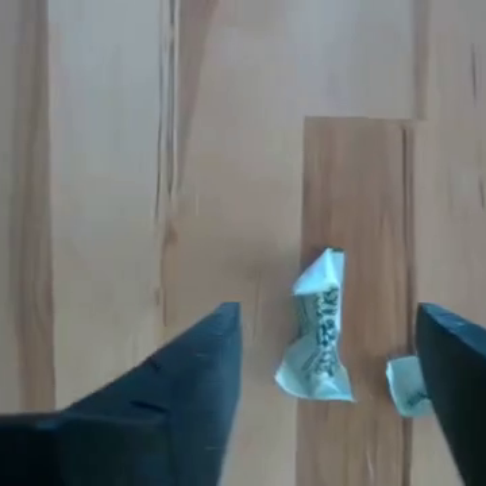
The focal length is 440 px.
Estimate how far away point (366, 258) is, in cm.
15.9
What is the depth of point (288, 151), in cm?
15.5
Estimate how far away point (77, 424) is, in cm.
4.0
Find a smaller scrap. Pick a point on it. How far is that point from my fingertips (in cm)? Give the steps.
Where the fingertips would meet: at (336, 318), depth ≈ 10.9 cm
Smaller scrap: at (402, 385), depth ≈ 16.0 cm
Ahead = object depth - fingertip depth = 16.0 - 10.9 = 5.1 cm
Right of the fingertips ≈ 2.9 cm
Down from the fingertips ≈ 3.3 cm
Straight-line distance = √(ahead² + right² + down²) = √(5.1² + 2.9² + 3.3²) = 6.7 cm
